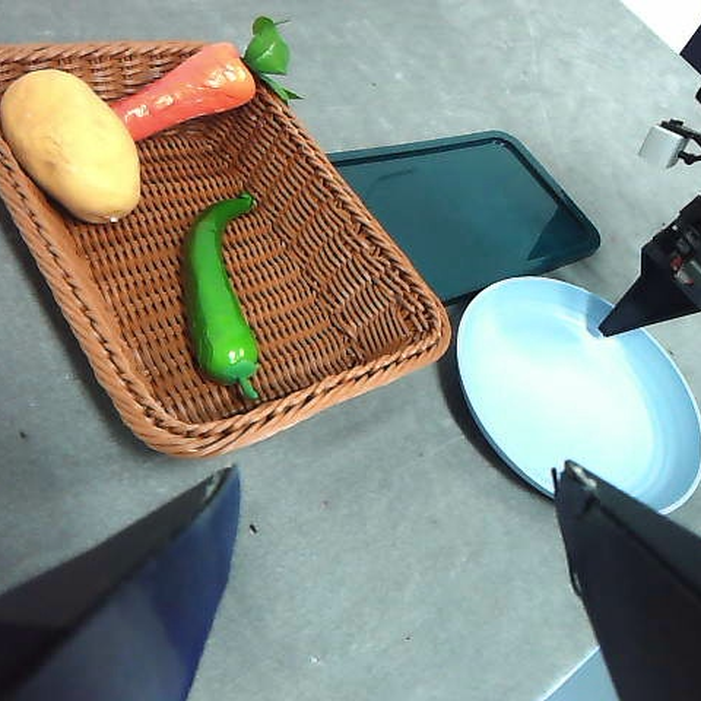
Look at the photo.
To line up with the potato, the gripper must shift left.
The Euclidean distance from the gripper fingertips to the carrot is 0.39 meters.
Measured from the fingertips, the wicker basket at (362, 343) is 0.29 meters away.
I need to move sideways to line up with the pepper, and the move is 0.10 meters left.
Measured along the approach axis, the fingertips are short of the pepper by 0.24 meters.
Along the tool axis, the potato sits beyond the tool tip by 0.26 meters.
